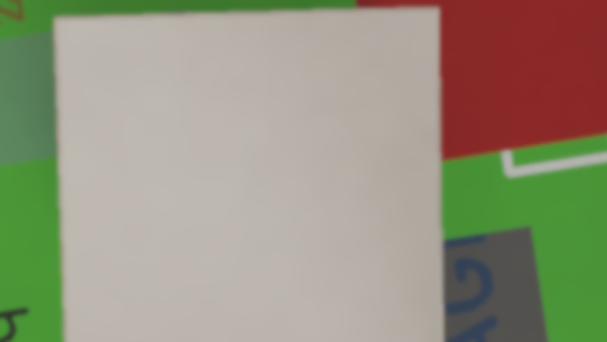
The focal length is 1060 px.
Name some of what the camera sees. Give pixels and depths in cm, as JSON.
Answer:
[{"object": "block", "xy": [250, 201], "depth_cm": 12.4}]

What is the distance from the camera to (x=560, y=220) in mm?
172

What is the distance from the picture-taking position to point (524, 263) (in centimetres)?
17.2

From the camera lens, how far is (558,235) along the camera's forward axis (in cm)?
17.2

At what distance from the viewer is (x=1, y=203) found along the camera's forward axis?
0.167 meters
